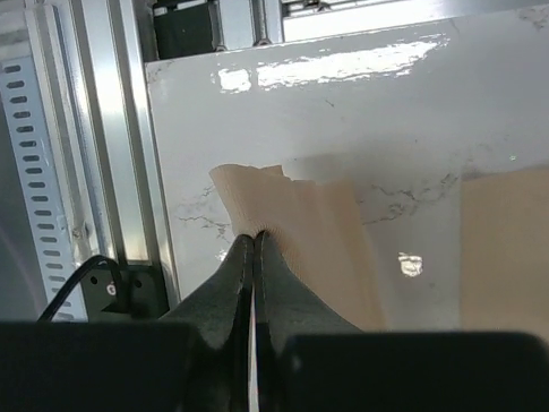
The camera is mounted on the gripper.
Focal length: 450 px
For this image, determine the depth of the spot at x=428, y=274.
25.5 centimetres
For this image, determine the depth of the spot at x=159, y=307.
31.6 centimetres
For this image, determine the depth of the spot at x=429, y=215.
24.6 centimetres
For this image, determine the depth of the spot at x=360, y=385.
3.2 centimetres
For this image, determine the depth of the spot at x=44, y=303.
36.6 centimetres
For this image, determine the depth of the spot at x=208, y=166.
28.2 centimetres
